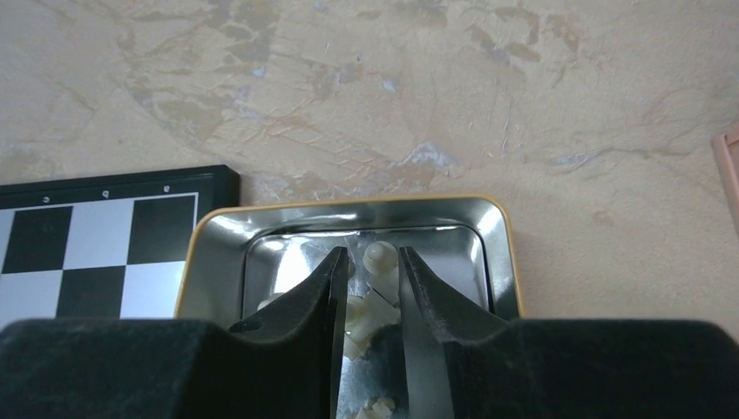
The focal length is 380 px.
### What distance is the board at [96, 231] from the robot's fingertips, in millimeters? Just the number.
136

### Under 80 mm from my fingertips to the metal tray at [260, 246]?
Yes.

